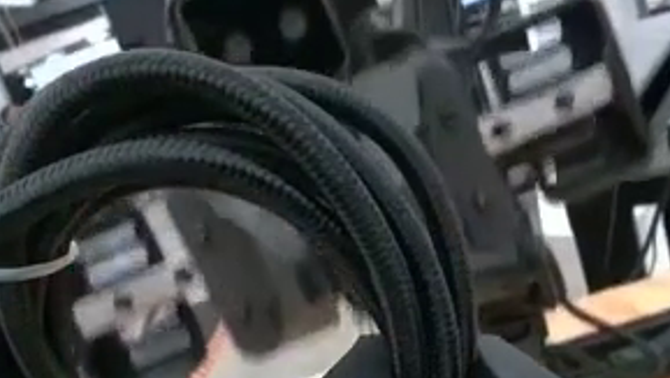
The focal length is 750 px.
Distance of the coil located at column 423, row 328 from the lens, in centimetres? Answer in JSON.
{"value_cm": 9.1}
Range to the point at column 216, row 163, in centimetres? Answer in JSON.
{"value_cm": 9.2}
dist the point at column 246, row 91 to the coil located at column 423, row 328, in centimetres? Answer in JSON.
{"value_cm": 3.6}
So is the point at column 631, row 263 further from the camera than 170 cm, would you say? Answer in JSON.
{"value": false}
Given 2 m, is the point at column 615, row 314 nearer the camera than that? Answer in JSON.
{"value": true}
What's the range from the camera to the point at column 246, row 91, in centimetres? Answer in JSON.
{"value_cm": 9.3}
